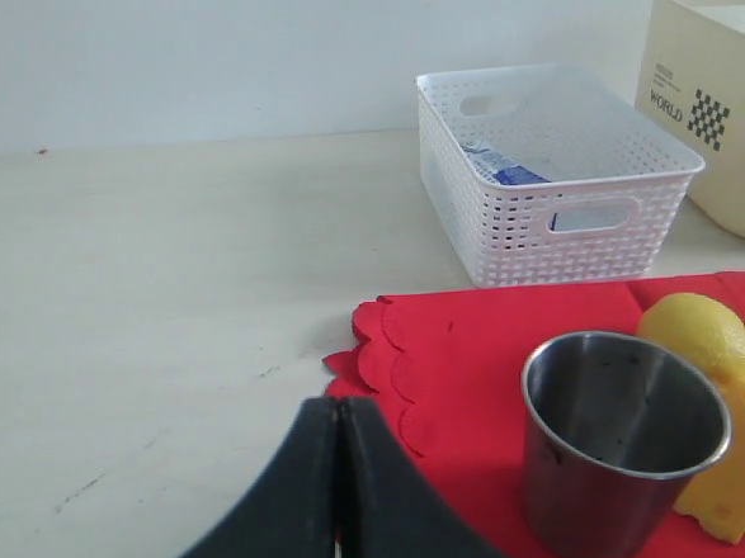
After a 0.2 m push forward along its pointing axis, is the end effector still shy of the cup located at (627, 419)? No.
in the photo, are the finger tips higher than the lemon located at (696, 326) No.
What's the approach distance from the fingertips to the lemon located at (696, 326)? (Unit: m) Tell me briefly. 0.194 m ahead.
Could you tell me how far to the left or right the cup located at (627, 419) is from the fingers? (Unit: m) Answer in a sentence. That's 0.132 m to the right.
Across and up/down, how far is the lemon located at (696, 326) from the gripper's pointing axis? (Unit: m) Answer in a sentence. Move 0.183 m to the right and 0.066 m down.
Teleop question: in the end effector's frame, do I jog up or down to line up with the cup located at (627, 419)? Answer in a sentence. For pointing at the cup located at (627, 419), the required vertical shift in the gripper's frame is down.
